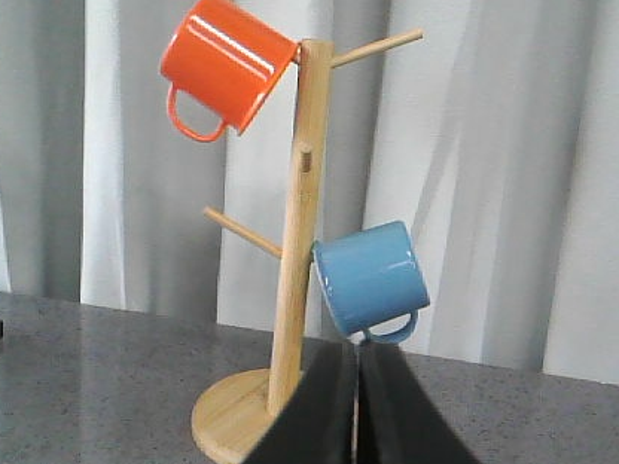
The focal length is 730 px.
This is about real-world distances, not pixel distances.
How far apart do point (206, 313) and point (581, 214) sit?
37.8cm

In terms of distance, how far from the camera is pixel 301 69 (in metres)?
0.48

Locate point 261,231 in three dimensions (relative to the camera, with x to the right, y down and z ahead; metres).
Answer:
(-0.046, -0.001, 0.707)

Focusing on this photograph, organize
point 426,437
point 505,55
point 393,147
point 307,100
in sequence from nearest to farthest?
1. point 426,437
2. point 307,100
3. point 505,55
4. point 393,147

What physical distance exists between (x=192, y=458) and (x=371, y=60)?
1.185 ft

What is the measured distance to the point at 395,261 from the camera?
49.9 cm

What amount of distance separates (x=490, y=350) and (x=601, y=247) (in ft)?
0.48

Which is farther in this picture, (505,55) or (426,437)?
(505,55)

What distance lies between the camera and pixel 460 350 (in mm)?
687

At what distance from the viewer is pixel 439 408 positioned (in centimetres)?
60.5

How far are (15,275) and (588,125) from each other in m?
0.56

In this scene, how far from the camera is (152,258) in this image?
0.74 metres

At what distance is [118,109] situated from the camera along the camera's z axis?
0.68m

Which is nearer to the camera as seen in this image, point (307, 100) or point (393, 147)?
point (307, 100)

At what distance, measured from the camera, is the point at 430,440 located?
0.08 meters

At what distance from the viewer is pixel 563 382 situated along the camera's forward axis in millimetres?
656

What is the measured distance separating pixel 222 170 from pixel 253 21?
23.5 centimetres

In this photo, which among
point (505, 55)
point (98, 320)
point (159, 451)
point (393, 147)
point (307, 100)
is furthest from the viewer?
point (98, 320)

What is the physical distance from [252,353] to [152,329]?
0.331 feet

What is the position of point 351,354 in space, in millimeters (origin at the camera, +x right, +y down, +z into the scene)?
(6, 18, 108)

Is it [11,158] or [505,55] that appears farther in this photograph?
[11,158]

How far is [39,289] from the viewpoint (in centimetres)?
76.9

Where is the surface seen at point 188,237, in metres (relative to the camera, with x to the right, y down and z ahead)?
(-0.122, 0.005, 0.747)
